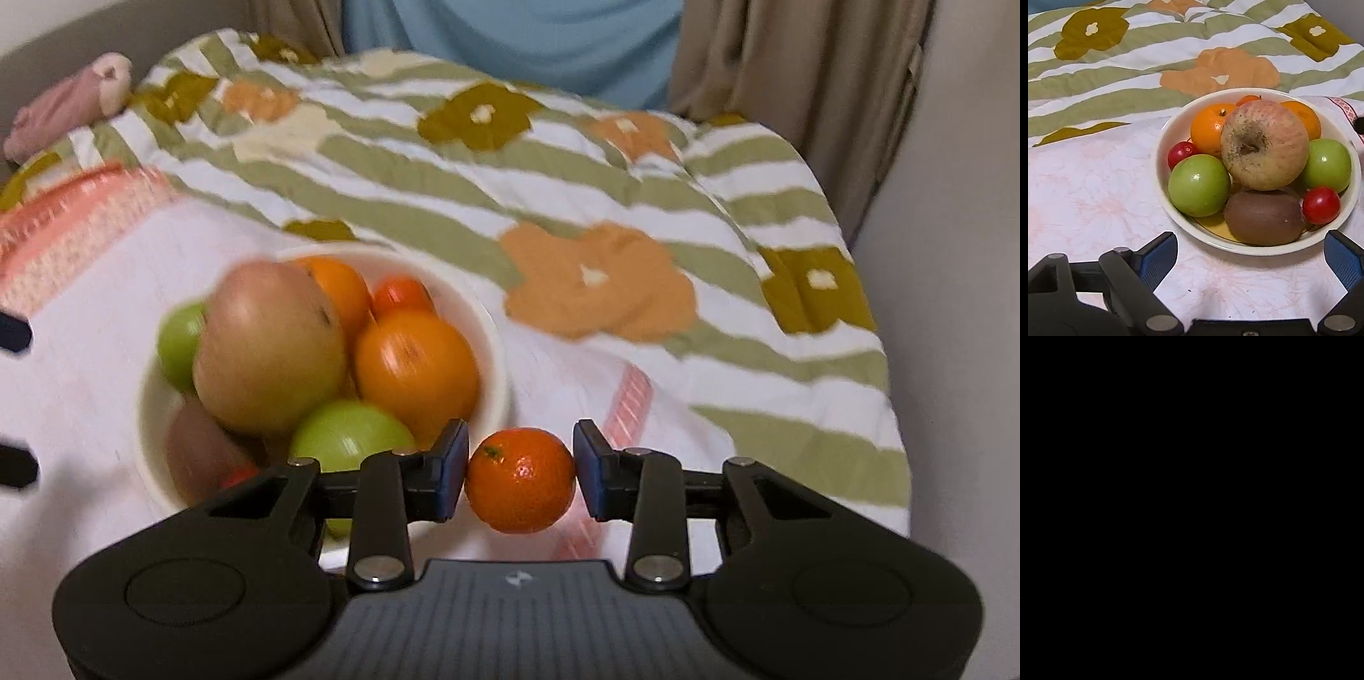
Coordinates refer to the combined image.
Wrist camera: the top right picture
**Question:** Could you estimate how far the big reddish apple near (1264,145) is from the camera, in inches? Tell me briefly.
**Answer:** From the viewpoint of this photo, the big reddish apple near (1264,145) is 8.5 inches away.

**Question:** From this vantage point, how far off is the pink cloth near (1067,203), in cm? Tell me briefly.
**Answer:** The distance from the camera to the pink cloth near (1067,203) is 29.6 centimetres.

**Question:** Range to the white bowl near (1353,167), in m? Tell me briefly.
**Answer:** The depth of the white bowl near (1353,167) is 0.257 metres.

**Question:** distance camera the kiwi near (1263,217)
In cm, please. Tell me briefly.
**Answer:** The kiwi near (1263,217) lies at roughly 22.7 centimetres from the camera.

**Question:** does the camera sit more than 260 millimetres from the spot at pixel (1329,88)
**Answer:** yes

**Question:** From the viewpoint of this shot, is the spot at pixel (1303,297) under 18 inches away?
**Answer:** yes

